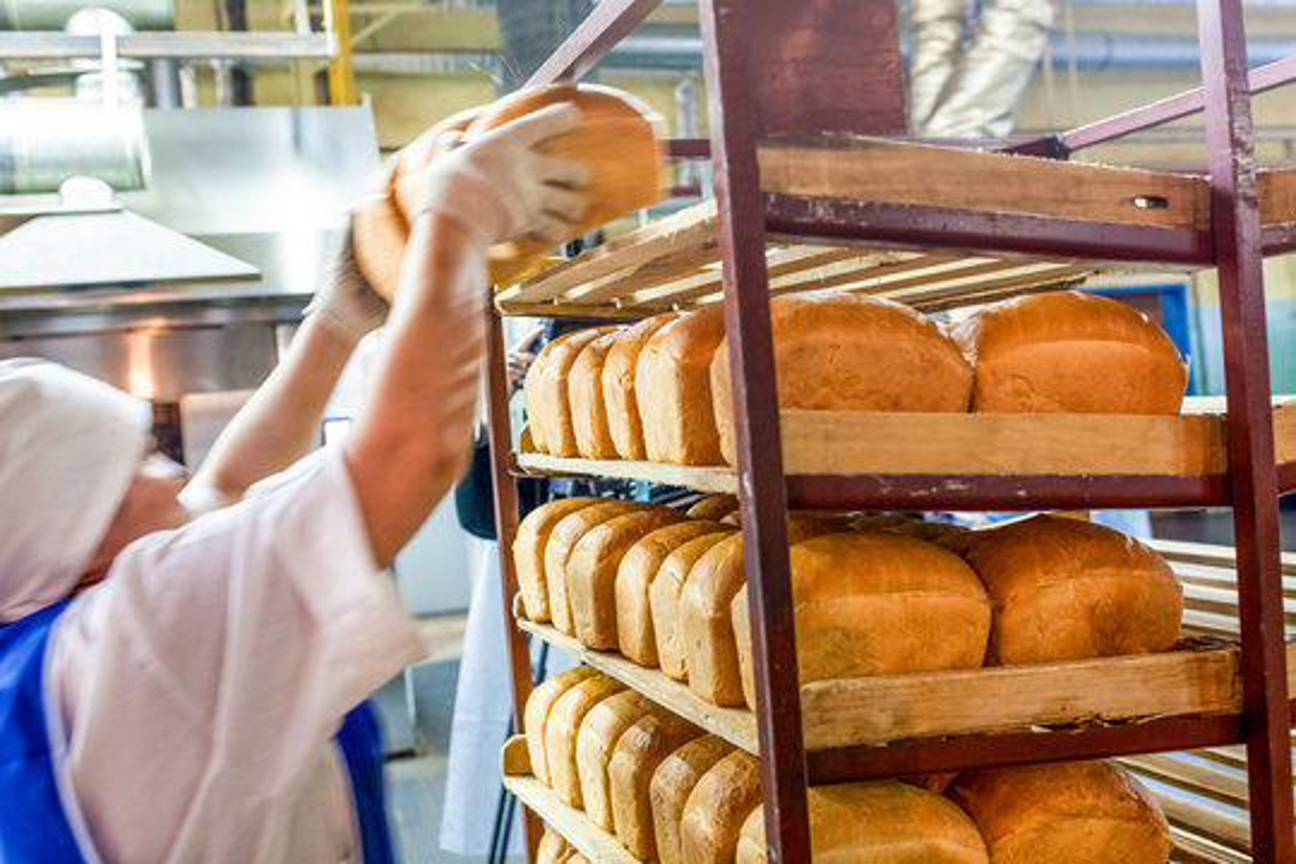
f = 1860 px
### Before I do anything, I need to know how wide the white glove at (510, 181) is. Use meters.
Approx. 0.10 metres.

### Distance of the white glove at (510, 181) relative to the wooden rack slat at (980, 181), in meters?
Approx. 0.41 metres.

### The baked bread loaf at (877, 610) — how long is it, in meters?
Approx. 0.24 metres.

### The wooden rack slat at (980, 181) is how far from the camera, in meters?
Approx. 1.63 metres.

